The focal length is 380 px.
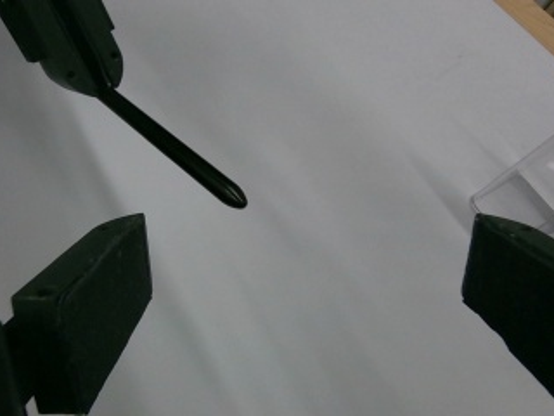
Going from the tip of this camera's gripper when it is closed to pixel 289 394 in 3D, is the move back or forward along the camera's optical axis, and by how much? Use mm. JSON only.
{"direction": "forward", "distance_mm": 76}

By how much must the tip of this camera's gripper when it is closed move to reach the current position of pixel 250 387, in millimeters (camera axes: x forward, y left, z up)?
(74, 21, -83)

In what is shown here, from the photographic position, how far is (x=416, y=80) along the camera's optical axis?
31.0 cm

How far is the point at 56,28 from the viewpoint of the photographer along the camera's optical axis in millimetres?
127

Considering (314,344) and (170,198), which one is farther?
(170,198)

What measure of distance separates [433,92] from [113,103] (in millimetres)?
258

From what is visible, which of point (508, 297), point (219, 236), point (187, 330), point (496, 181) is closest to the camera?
point (508, 297)

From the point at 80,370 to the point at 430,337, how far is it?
0.197m

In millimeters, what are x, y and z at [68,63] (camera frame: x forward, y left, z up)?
(134, 75, 52)

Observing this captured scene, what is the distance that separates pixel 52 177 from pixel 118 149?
0.133 feet

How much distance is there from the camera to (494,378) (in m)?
0.210

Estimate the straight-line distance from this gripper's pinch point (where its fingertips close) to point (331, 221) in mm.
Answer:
127

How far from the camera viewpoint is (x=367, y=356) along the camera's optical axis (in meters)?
0.203

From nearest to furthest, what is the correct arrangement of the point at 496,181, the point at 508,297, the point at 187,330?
the point at 508,297 < the point at 187,330 < the point at 496,181

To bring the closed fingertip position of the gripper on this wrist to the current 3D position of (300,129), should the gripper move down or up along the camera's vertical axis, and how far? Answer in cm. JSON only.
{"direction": "up", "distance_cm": 6.2}

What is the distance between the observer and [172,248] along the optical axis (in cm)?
21.1

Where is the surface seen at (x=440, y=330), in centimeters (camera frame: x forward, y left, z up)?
(21.7, -9.4, -7.0)

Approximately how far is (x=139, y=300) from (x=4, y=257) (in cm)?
15.1

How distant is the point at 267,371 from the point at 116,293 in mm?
134

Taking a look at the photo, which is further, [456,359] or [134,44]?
[134,44]

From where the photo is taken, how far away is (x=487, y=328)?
0.222m

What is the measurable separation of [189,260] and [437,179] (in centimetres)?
17.9

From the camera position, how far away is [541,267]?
0.244 feet

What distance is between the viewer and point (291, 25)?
31.5 centimetres

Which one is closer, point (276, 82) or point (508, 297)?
point (508, 297)

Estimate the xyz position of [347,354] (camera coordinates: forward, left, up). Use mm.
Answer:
(202, -37, -78)

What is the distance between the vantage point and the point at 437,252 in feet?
0.788
